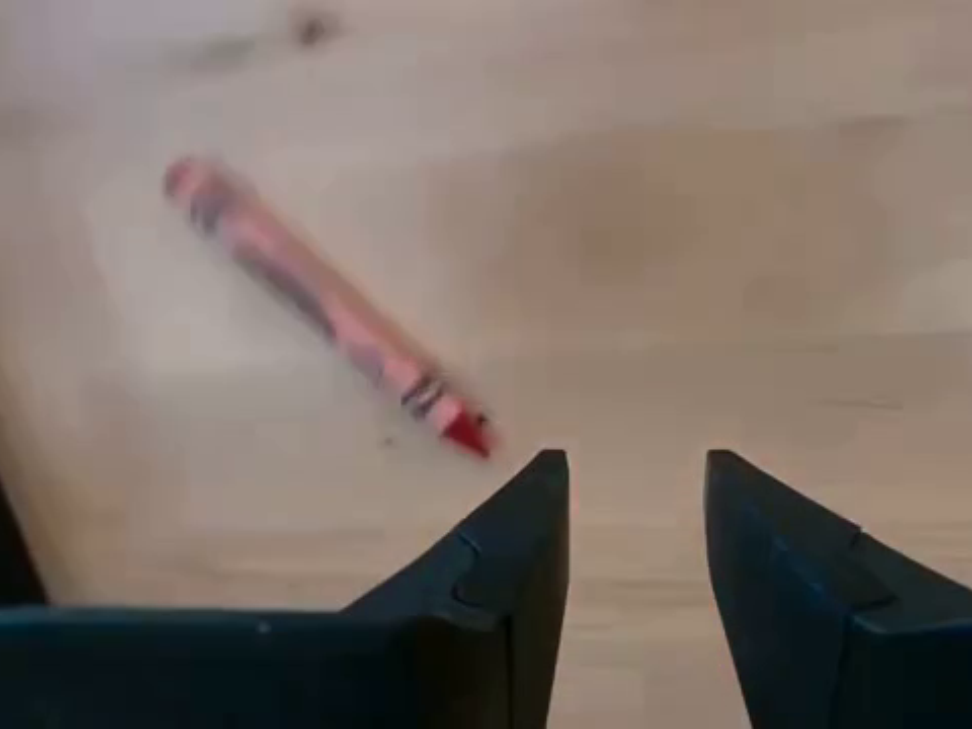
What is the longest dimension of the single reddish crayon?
Looks like 9.6 cm.
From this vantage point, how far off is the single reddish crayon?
Roughly 15.2 cm from the viewpoint.
